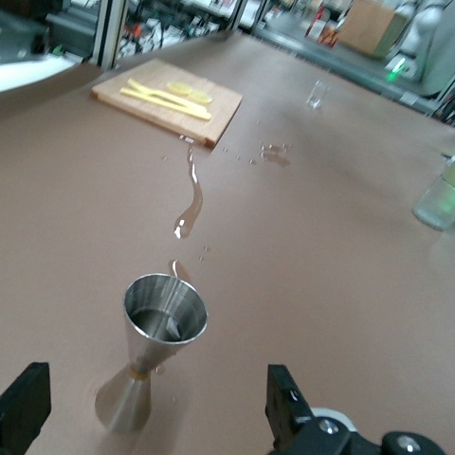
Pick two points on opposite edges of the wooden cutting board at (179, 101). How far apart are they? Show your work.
True size ≈ 23.5 cm
Edge pixels: (118, 75), (228, 122)
Size in pixels = sqrt((228 - 118)^2 + (122 - 75)^2) = 120 px
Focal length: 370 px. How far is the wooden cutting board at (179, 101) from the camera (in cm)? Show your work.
Distance = focal length * true size / size in pixels = 370 * 23.5 / 120 = 72.5 cm
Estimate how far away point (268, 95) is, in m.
1.03
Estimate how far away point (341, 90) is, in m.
1.45
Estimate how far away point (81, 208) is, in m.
0.41
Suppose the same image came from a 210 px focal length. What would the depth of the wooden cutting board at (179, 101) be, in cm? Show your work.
Distance = focal length * true size / size in pixels = 210 * 23.5 / 120 = 41.1 cm
